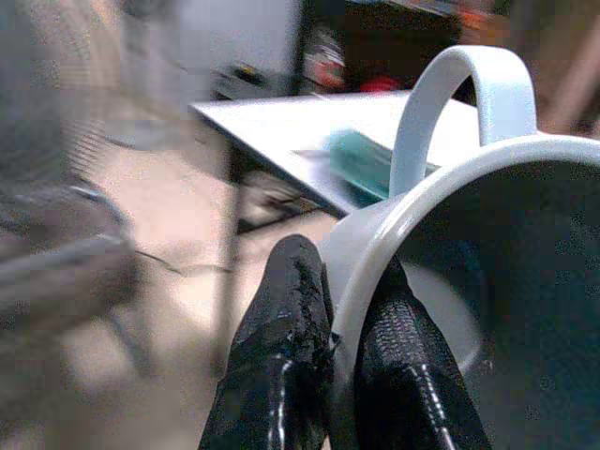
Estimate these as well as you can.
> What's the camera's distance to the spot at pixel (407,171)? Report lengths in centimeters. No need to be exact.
About 14 centimeters from the camera.
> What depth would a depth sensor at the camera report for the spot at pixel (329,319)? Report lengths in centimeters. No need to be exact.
About 7 centimeters from the camera.
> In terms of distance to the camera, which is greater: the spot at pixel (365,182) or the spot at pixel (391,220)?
The spot at pixel (365,182) is farther.
